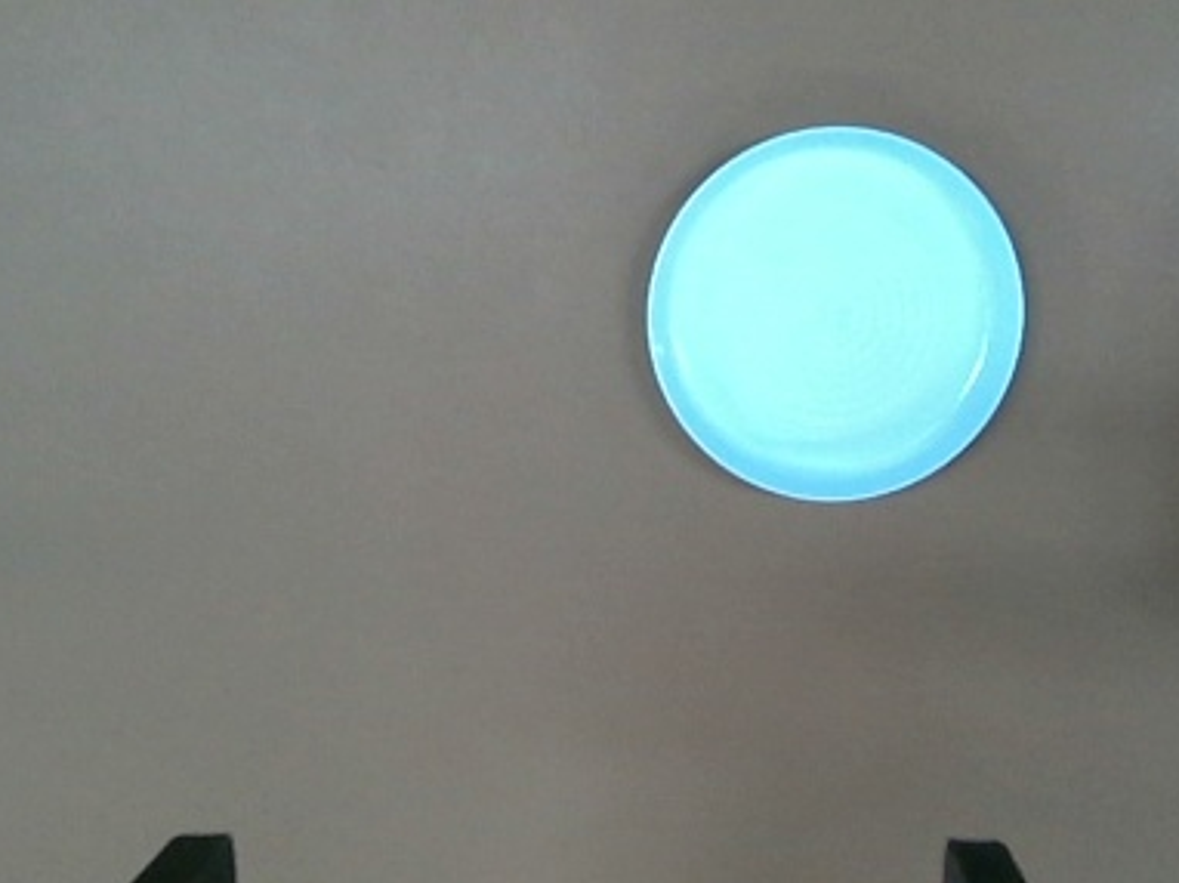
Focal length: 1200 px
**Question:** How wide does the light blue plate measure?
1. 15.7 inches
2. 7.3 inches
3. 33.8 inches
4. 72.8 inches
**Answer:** 2

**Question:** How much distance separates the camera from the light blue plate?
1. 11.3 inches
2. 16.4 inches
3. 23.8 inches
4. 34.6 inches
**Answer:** 3

